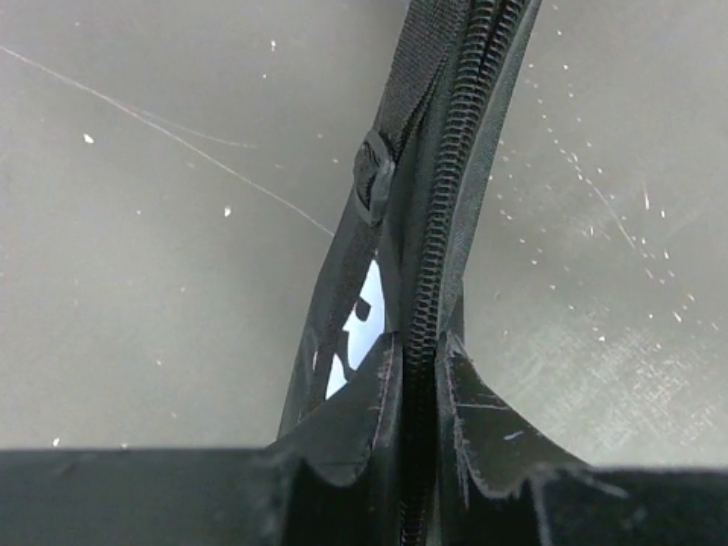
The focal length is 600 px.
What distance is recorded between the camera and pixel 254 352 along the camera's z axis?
0.310 meters

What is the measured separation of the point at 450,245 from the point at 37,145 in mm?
301

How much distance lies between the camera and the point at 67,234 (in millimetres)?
329

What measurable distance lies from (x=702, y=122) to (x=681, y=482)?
1.108 feet

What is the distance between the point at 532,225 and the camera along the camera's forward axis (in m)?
0.308

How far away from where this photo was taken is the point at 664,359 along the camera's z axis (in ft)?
0.954

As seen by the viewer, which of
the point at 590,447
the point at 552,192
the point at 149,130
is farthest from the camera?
the point at 149,130

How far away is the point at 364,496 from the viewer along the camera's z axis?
68 millimetres

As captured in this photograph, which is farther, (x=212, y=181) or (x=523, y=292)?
(x=212, y=181)

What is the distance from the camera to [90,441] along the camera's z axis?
1.016 feet

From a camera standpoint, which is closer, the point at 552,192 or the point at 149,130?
the point at 552,192

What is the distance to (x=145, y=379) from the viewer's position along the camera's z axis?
0.313m

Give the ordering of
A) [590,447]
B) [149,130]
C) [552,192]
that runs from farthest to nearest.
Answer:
[149,130], [552,192], [590,447]

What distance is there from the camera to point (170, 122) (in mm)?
335

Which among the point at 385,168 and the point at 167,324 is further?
the point at 167,324

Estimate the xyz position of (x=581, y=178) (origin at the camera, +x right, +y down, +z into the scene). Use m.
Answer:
(0.117, -0.051, 0.310)

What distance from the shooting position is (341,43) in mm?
334

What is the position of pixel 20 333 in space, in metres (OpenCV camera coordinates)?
(-0.177, 0.032, 0.322)

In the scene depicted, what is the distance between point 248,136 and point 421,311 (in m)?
0.237

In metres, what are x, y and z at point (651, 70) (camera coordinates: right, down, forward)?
(0.160, -0.113, 0.316)

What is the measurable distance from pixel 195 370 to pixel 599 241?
22.0cm

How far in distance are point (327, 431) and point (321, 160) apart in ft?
0.823

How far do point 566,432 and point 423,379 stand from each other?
201mm
